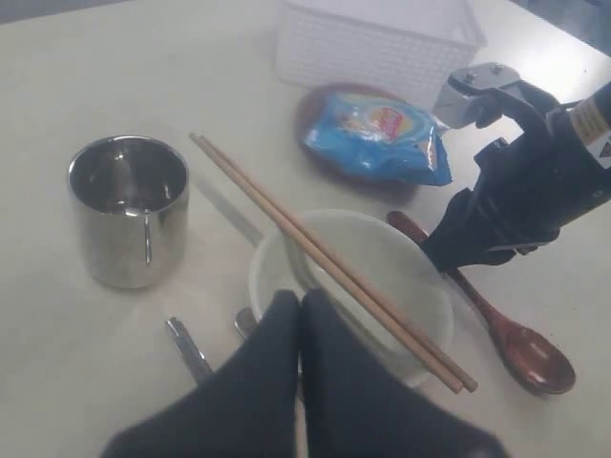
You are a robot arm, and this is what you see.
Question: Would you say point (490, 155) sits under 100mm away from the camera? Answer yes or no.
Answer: No.

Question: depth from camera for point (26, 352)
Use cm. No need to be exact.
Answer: 30cm.

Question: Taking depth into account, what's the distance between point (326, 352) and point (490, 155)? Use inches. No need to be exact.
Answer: 11in

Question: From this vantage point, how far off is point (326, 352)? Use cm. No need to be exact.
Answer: I'd estimate 8cm.

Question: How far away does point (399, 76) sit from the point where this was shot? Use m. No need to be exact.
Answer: 0.53m or so.

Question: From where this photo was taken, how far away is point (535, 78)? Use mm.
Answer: 714mm from the camera.

